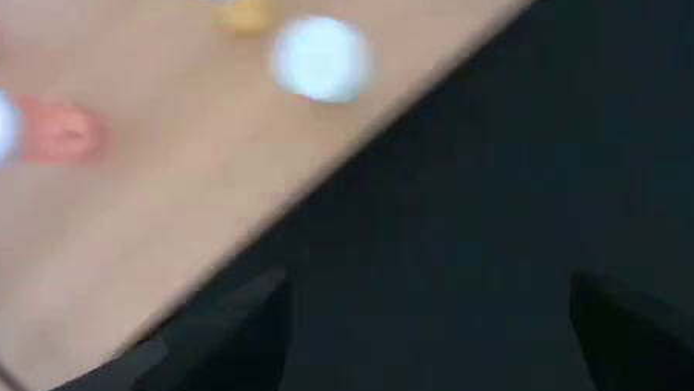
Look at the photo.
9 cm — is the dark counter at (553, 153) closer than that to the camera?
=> No
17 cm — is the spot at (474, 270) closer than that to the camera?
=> No
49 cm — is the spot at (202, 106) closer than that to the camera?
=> Yes
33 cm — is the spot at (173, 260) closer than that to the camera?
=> Yes
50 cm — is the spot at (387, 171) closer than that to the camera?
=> Yes
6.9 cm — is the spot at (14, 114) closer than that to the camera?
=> No
